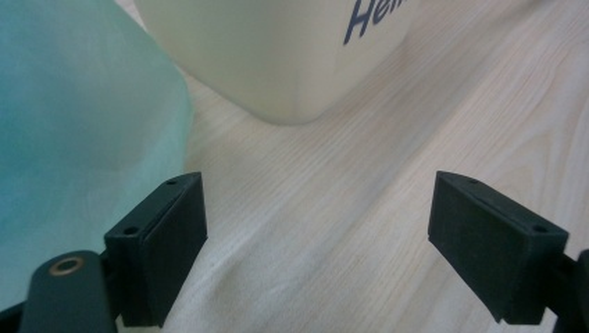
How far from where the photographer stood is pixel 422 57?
0.666 ft

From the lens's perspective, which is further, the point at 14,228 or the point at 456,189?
the point at 14,228

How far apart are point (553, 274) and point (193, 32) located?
0.554ft

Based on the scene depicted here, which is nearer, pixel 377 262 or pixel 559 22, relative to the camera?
pixel 377 262

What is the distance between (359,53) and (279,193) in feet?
0.281

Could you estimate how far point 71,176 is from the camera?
0.459 feet

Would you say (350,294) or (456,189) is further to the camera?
(350,294)

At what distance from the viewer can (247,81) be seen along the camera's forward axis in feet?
0.505

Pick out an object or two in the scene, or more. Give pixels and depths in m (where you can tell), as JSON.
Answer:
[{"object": "bin", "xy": [271, 47], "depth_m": 0.131}, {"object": "bag", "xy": [77, 125]}]

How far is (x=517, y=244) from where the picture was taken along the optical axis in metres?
0.064

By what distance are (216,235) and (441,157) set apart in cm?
11.8

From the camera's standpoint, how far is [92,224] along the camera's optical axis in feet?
0.427

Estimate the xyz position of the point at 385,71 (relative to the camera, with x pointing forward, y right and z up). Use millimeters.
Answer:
(194, 59, 61)

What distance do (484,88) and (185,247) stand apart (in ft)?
0.643

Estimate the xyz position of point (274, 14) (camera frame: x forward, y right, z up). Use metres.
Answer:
(0.119, -0.008, 0.060)

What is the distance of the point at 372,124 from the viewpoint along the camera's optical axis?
16.8cm

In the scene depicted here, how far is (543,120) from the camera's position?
0.173m

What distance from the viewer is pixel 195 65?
0.177 m
